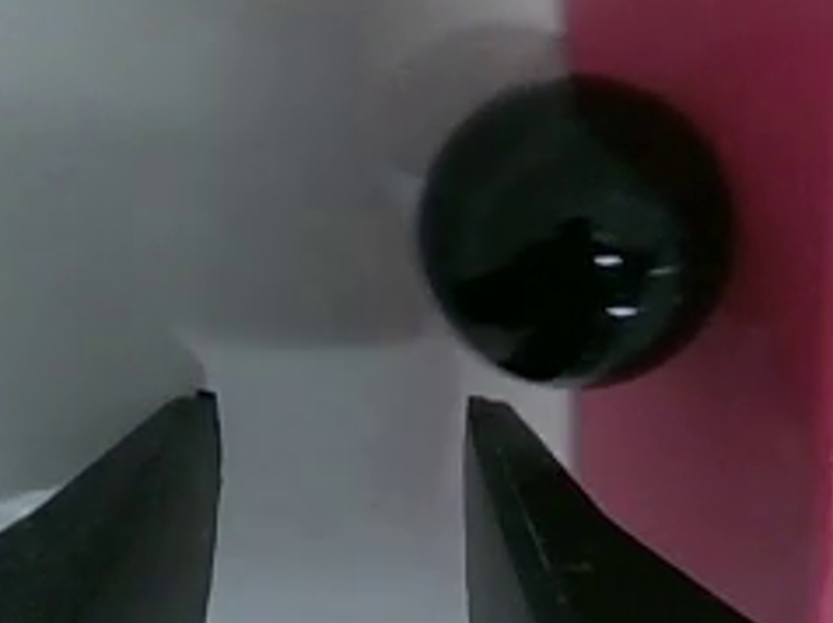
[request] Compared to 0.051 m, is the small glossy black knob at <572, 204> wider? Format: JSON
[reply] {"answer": false}
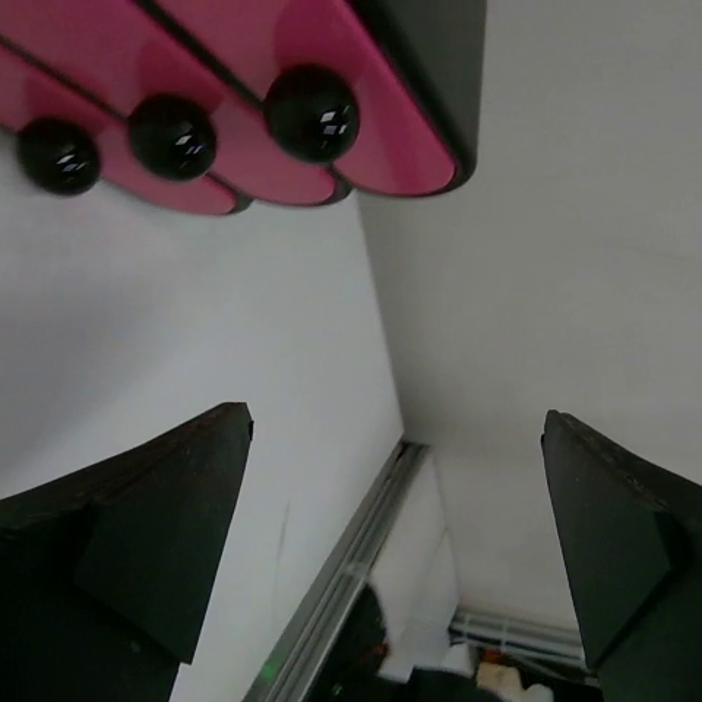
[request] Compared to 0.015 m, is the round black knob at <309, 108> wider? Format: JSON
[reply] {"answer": true}
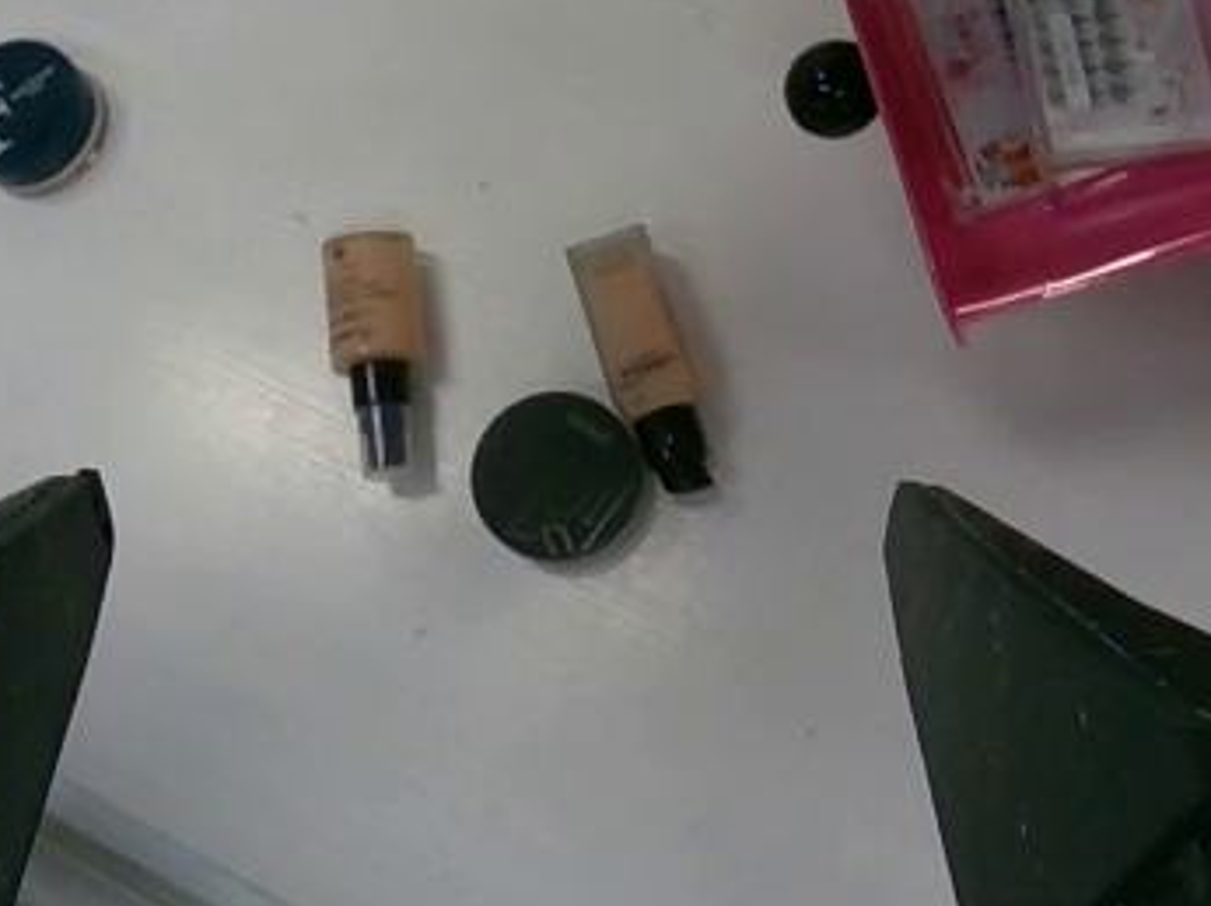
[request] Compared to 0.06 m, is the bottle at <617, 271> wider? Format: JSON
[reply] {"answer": false}
